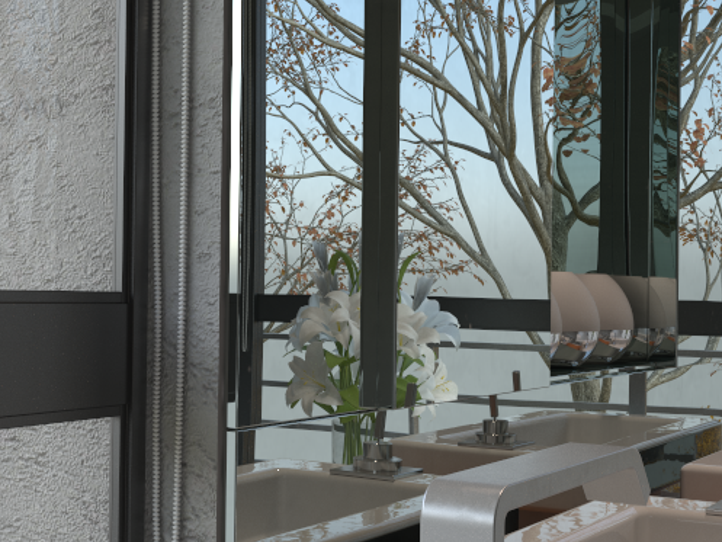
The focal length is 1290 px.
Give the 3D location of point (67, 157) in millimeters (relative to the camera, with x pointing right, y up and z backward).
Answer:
(-1210, 470, -5236)

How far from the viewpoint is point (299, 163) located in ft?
3.36

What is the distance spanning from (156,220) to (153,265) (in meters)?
0.03

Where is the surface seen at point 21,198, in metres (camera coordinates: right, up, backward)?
(-1.34, 0.29, -4.97)

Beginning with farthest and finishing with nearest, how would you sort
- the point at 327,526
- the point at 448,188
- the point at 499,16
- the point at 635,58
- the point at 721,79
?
the point at 721,79
the point at 635,58
the point at 499,16
the point at 448,188
the point at 327,526

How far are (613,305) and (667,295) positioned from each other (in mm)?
130

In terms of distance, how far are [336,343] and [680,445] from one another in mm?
1127

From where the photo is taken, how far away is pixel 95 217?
201 inches

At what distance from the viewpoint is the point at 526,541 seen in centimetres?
122

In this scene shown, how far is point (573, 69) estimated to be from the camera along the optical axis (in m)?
2.06

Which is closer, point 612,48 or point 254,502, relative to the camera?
point 254,502

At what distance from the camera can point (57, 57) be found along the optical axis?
201 inches

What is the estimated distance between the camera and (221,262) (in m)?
0.95

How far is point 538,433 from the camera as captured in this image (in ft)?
4.94

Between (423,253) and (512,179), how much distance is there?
0.23m

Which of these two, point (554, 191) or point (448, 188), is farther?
point (554, 191)

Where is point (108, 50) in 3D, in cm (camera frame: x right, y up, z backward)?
(-98, 86, -494)

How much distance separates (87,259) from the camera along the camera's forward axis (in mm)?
5007

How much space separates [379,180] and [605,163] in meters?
0.95

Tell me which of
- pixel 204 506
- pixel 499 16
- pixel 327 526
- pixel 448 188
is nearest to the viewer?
pixel 204 506

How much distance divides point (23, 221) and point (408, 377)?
13.9 ft

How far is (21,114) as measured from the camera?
5.11 metres

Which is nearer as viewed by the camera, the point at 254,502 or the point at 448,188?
the point at 254,502
